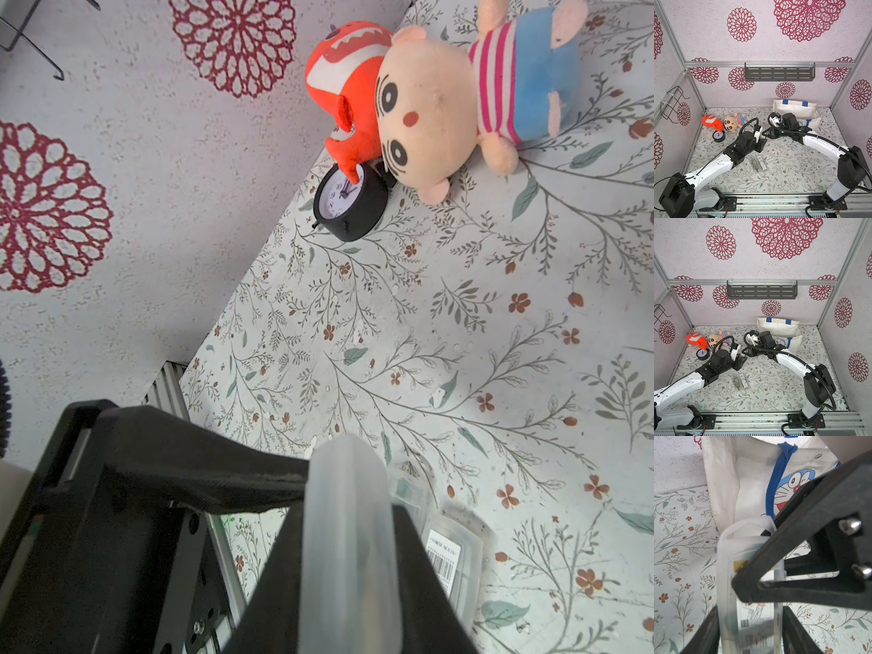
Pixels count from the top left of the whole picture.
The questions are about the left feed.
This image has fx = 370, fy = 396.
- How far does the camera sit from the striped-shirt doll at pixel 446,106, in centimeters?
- 29.8 centimeters
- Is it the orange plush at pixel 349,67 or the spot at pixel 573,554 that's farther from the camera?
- the orange plush at pixel 349,67
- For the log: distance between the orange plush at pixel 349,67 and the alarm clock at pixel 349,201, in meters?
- 0.143 meters
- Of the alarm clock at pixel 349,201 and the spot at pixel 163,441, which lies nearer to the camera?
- the spot at pixel 163,441
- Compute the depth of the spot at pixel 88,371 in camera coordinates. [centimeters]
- 64.5 centimeters
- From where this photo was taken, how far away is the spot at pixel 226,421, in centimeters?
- 51.6 centimeters
